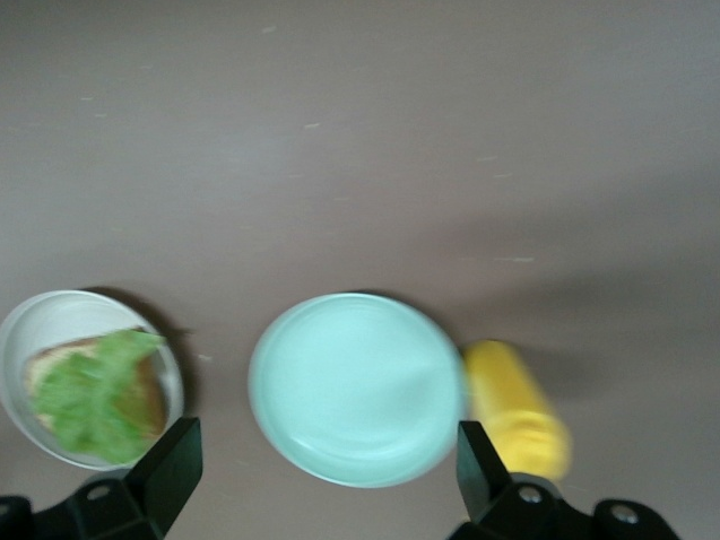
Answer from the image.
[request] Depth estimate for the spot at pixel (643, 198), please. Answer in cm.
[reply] 36.9 cm.
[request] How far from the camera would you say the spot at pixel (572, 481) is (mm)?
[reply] 431 mm.
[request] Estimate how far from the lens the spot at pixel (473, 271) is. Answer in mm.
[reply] 400 mm.
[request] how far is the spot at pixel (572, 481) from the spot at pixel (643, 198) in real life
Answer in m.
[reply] 0.281 m.
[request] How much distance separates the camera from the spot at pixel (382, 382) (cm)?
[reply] 42.8 cm.
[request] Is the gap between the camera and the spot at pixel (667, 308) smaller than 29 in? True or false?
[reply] True.
